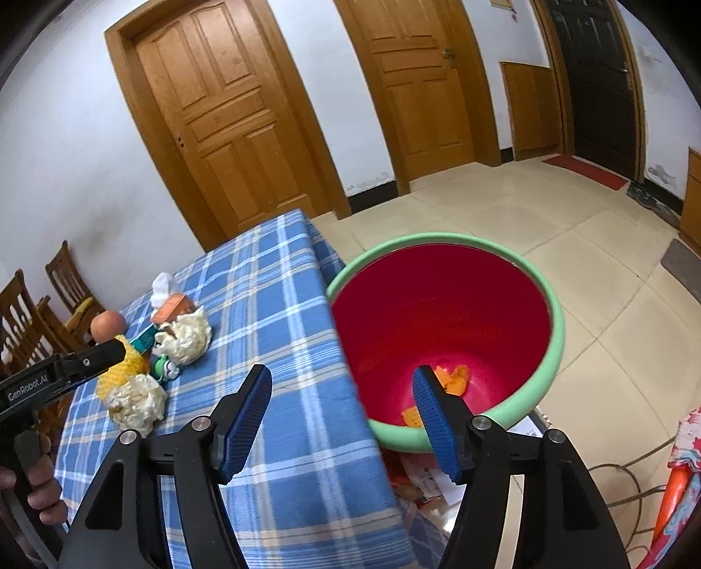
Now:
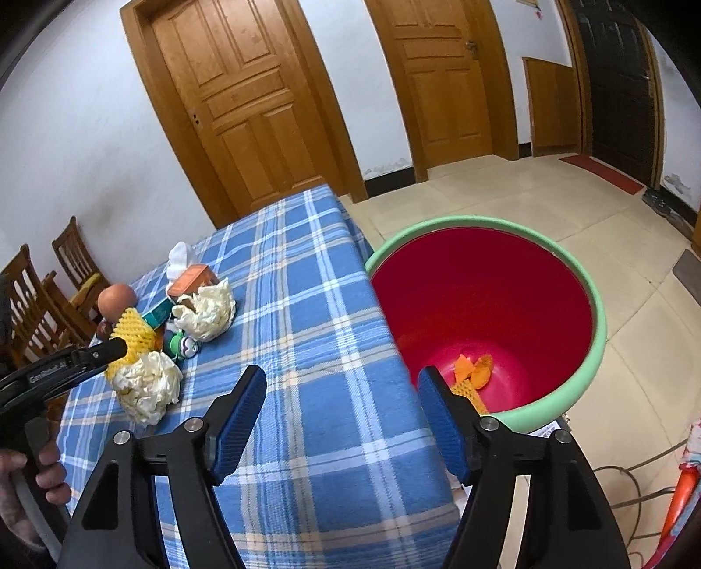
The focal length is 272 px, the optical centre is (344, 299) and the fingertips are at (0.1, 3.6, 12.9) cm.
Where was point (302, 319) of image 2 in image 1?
[267, 342]
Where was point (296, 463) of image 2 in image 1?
[257, 469]
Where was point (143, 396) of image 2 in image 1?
[132, 414]
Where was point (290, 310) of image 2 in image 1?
[258, 334]
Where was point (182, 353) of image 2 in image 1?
[166, 375]
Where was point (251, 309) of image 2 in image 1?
[225, 334]
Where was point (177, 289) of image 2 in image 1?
[160, 316]
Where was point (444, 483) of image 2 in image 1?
[385, 489]
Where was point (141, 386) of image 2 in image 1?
[130, 405]
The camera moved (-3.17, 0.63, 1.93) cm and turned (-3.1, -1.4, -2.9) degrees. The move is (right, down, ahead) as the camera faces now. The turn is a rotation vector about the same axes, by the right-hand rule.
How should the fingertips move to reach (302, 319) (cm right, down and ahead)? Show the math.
Match in image 1: (267, 342)
Lens distortion: too large to triangulate
Estimated depth ≈ 22.5 cm
Right of the camera = (x − centre x) × depth / focal length = (302 − 344) × 22.5 / 272 = -3.5 cm
Down from the camera = (y − centre y) × depth / focal length = (319 − 299) × 22.5 / 272 = 1.7 cm
From the fingertips = (right, down, depth) − fingertips = (-3.5, 1.7, 22.5) − (0.1, 3.6, 12.9) = (-3.6, -1.9, 9.6) cm
Between the fingers? no
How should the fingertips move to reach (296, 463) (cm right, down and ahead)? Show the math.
Match in image 1: (257, 469)
Lens distortion: too large to triangulate
Estimated depth ≈ 13.9 cm
Right of the camera ≈ -2.9 cm
Down from the camera ≈ 9.8 cm
From the fingertips = (right, down, depth) − fingertips = (-2.9, 9.8, 13.9) − (0.1, 3.6, 12.9) = (-3.0, 6.2, 1.0) cm
Between the fingers? no
